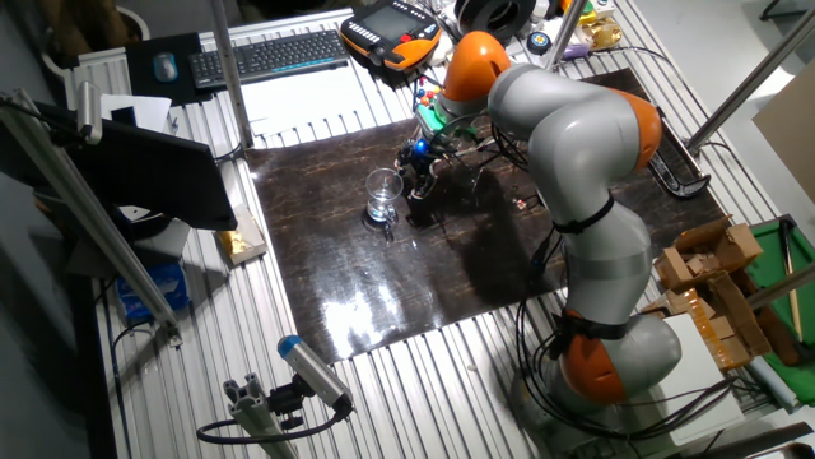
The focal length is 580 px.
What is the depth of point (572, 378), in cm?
96.8
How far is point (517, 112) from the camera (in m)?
1.018
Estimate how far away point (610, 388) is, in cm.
95.0
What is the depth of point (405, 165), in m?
1.462
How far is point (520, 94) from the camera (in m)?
1.014
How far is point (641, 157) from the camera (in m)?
0.888
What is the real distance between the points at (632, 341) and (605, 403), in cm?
11.3
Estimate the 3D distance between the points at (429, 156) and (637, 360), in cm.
64.6
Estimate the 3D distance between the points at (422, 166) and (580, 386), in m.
0.646
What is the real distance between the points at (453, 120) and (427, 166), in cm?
14.9
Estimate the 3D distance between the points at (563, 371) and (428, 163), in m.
0.598
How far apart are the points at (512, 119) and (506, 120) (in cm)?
1.8
